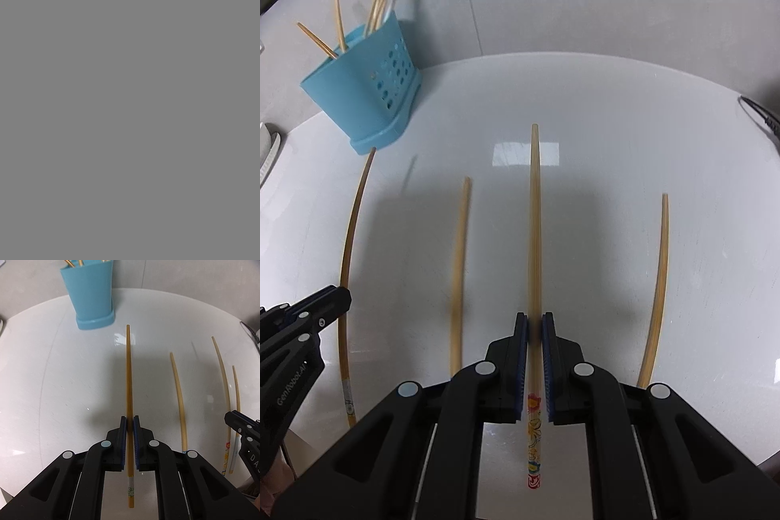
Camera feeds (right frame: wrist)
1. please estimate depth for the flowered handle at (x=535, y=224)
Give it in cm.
It's about 18.5 cm away.
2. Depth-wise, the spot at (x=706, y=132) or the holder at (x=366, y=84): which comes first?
The holder at (x=366, y=84) sits closer.
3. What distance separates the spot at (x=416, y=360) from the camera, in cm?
I'd say 16.9 cm.
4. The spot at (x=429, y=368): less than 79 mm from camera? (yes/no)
no
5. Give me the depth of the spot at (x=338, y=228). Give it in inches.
Approximately 8.3 in.
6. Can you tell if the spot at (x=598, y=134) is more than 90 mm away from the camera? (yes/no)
yes
